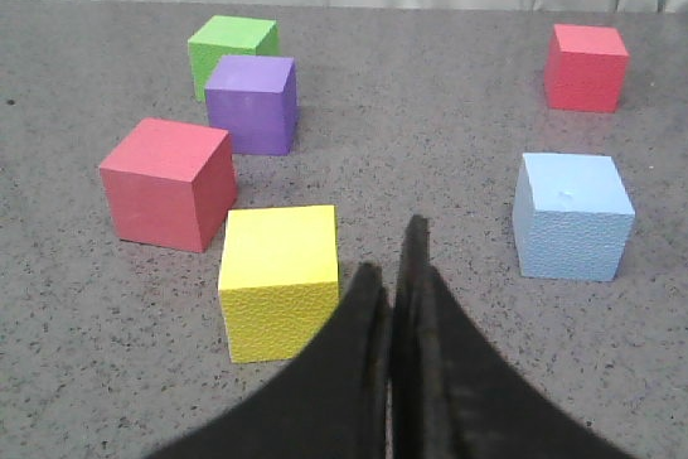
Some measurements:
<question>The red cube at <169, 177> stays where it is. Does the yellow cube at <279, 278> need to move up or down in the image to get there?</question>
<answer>Up</answer>
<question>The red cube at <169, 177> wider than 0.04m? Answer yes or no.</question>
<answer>Yes</answer>
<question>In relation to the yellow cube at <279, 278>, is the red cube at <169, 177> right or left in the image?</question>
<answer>Left</answer>
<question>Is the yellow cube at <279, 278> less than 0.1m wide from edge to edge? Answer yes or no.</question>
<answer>Yes</answer>
